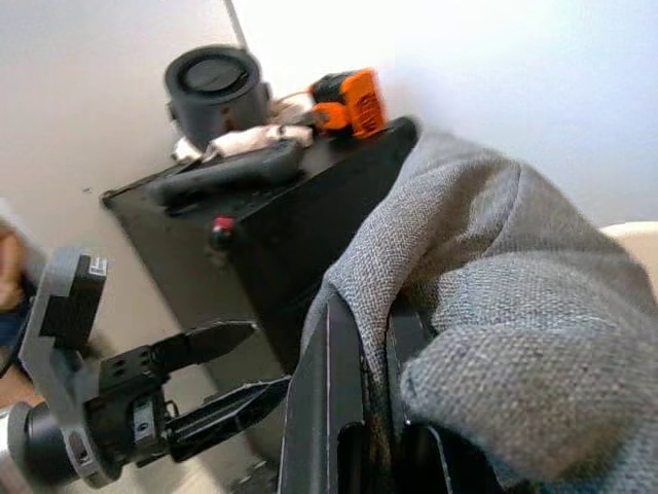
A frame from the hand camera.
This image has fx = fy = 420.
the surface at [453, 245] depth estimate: 10.4 cm
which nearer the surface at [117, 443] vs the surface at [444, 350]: The surface at [444, 350]
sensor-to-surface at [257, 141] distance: 64.0 cm
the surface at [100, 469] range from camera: 20.5 cm
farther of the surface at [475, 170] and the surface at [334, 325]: The surface at [475, 170]
